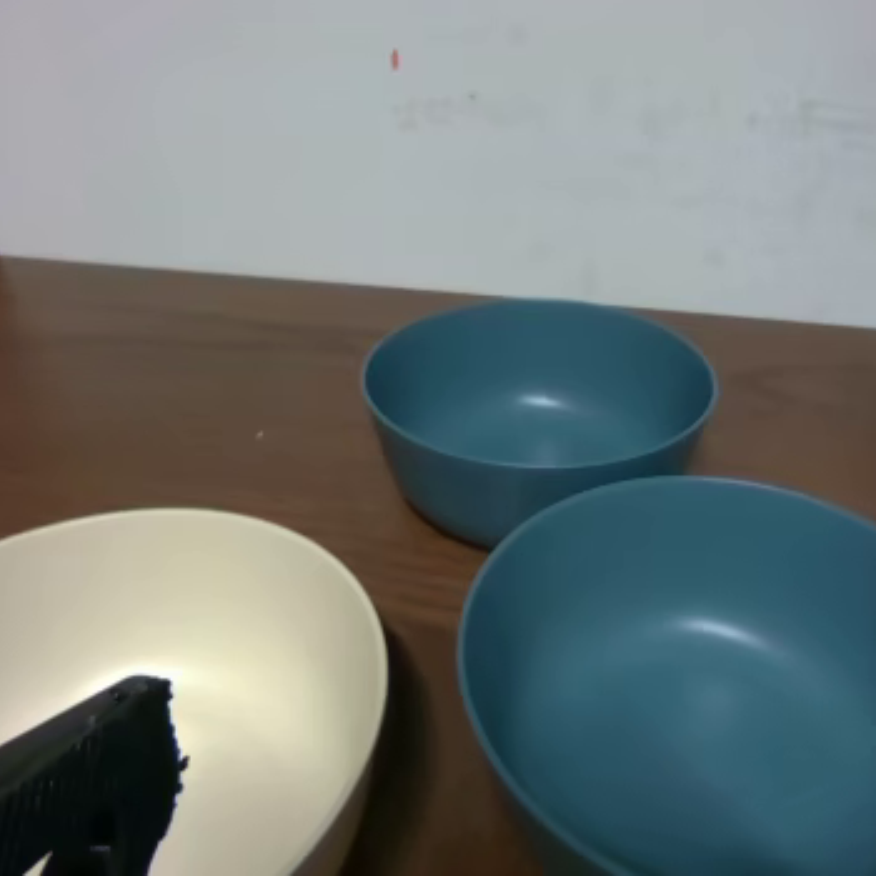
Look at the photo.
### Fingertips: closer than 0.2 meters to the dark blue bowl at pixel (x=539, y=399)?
no

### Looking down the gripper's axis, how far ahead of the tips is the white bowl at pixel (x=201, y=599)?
Looks like 16.4 centimeters.

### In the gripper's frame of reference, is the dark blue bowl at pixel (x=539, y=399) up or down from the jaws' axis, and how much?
It's 11.9 centimeters down.

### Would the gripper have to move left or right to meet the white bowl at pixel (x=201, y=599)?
Left, as far as I can tell.

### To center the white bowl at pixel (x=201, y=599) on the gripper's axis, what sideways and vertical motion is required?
Move the gripper 12.5 centimeters left and 11.3 centimeters down.

